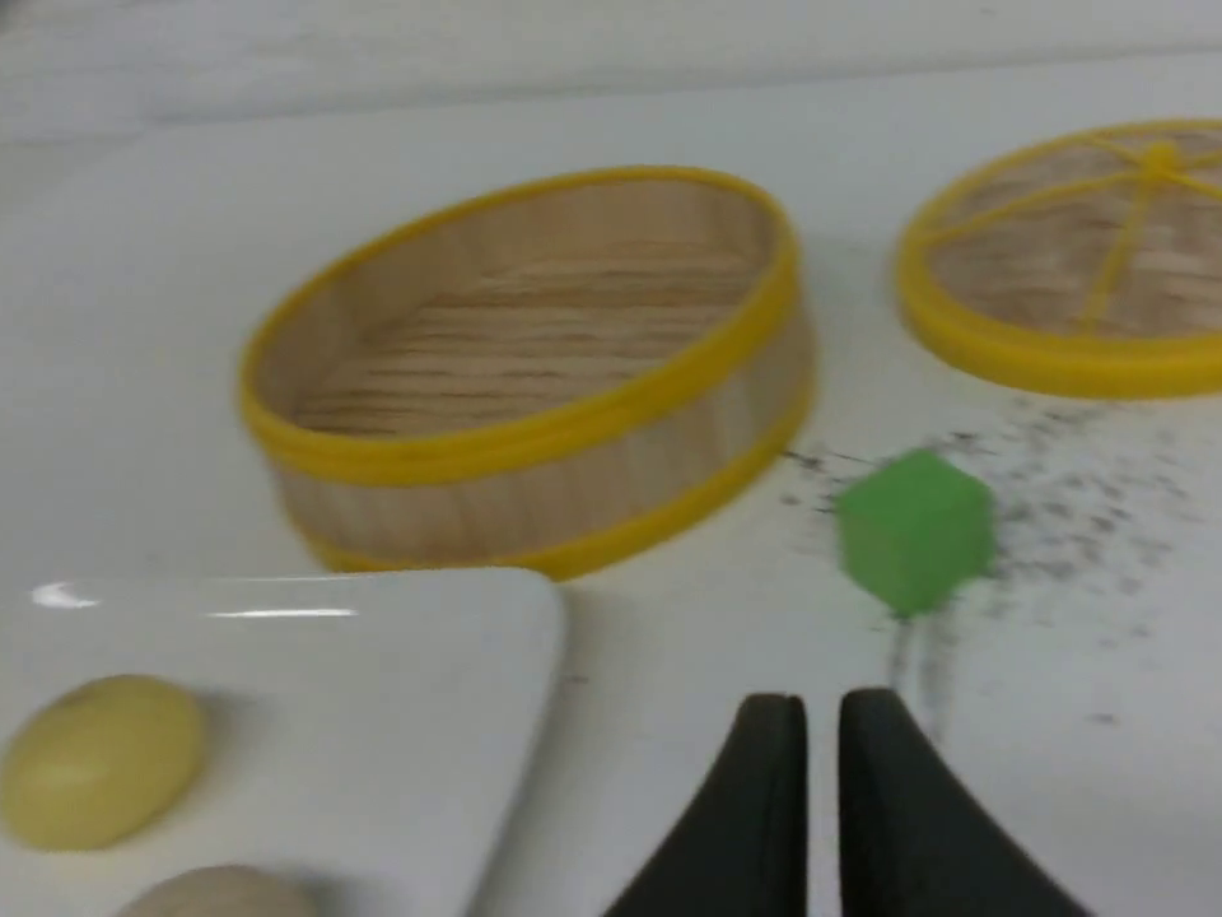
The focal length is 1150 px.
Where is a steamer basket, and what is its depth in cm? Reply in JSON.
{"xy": [527, 380], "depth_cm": 47.4}
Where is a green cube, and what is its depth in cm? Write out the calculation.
Pixel: (918, 507)
Endpoints: (852, 578), (980, 482)
Apparent span = sqrt((980 - 852)**2 + (578 - 482)**2) = 160 px
Actual span ~ 5.2 cm
Distance from the camera = focal length * actual span / apparent span = 1150 * 5.2 / 160 = 37.4 cm
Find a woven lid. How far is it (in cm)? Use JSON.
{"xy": [1172, 256], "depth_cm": 44.6}
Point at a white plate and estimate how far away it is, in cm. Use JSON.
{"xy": [374, 679], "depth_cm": 37.8}
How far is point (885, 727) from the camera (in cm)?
10.4
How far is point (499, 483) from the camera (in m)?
0.38
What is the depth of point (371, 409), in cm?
47.4
